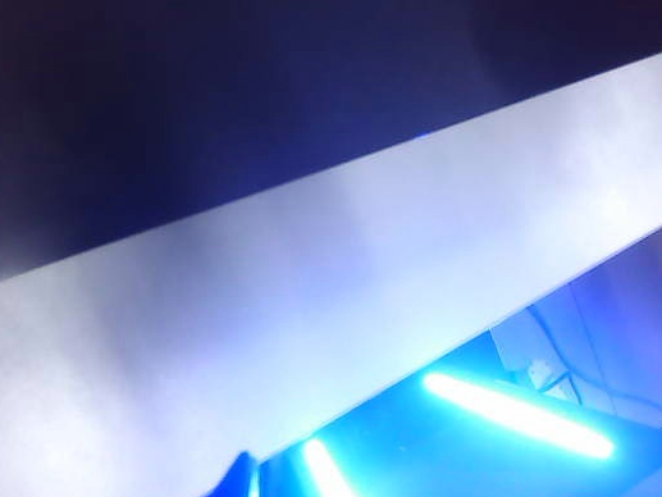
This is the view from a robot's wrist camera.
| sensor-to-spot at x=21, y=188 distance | 127 mm |
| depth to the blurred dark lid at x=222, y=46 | 135 mm |
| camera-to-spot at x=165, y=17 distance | 131 mm |
